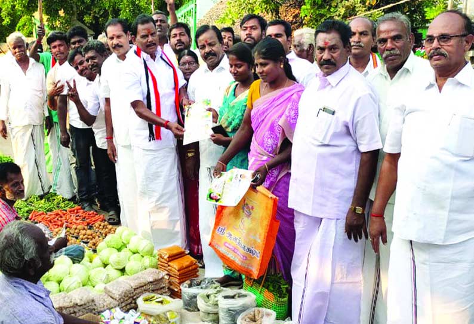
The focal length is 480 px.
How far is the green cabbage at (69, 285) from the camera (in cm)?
410.2
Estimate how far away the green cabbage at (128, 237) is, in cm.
480.1
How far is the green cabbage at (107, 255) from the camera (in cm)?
458.6
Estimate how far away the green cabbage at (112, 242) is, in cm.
475.0
